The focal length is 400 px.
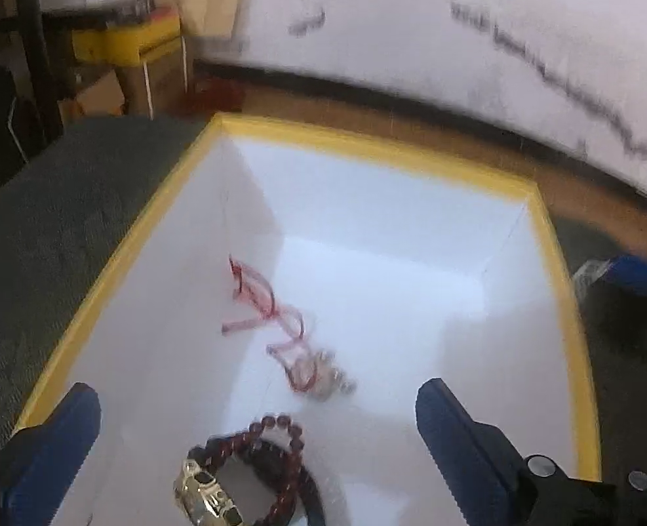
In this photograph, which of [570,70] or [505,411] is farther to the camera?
[570,70]

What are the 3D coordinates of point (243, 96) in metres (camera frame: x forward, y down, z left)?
(1.463, -0.657, 0.296)

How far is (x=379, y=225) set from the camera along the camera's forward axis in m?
0.322

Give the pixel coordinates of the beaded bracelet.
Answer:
(279, 470)

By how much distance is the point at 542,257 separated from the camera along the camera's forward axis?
0.241 metres

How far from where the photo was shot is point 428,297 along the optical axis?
12.86 inches

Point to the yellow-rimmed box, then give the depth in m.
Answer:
(574,345), 0.186 m

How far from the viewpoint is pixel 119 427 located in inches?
7.92

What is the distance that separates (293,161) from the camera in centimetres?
29.1

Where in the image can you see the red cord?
[259,300]

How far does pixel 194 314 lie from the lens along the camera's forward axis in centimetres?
27.9

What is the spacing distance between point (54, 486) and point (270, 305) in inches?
9.27

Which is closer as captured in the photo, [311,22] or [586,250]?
[586,250]

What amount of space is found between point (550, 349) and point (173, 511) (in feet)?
0.784

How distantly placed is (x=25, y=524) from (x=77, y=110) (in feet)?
3.645

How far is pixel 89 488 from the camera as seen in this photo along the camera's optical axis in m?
0.168

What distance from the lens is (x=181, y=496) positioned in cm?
17.3

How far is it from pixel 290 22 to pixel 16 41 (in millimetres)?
1000

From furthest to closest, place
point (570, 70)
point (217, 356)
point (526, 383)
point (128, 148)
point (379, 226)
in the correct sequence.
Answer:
point (570, 70) > point (128, 148) > point (379, 226) > point (217, 356) > point (526, 383)

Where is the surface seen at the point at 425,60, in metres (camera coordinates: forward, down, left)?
(1.377, -0.769, -0.421)
